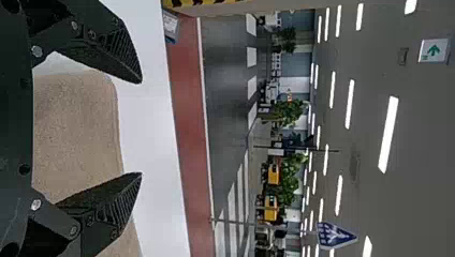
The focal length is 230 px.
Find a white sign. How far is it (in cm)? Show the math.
Location: (435, 46)
Opposite edges: (434, 40), (434, 61)
Size in the image = 61 − 40 = 21 px
Actual size ≈ 21.5 cm
Distance = focal length × actual size / size in the image = 230 × 21.5 / 21 = 235.5 cm
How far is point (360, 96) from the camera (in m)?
5.309
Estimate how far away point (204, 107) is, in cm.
321.2
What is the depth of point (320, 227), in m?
3.209
